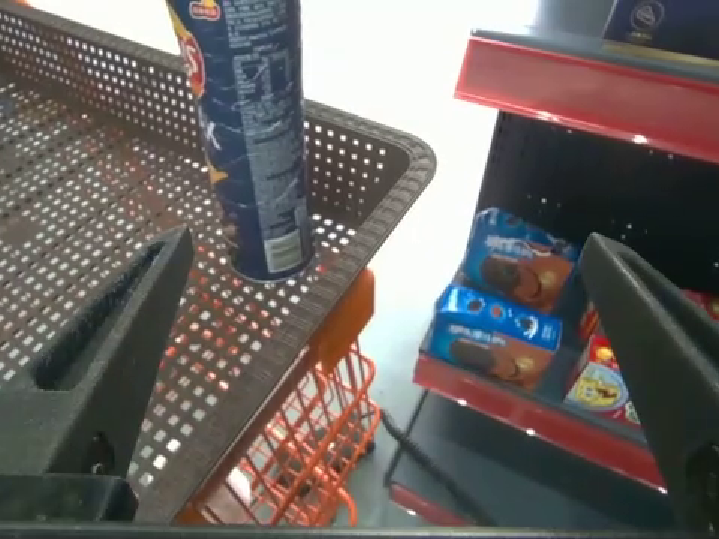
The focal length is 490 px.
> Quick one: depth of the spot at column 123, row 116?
It's 47.4cm away.
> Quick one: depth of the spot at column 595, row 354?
Estimated at 57.0cm.
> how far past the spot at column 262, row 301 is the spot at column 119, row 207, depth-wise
Estimated 6.7cm.
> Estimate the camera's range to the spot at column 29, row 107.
Roughly 50.1cm from the viewpoint.
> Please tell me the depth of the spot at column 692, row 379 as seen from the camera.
8.6cm.
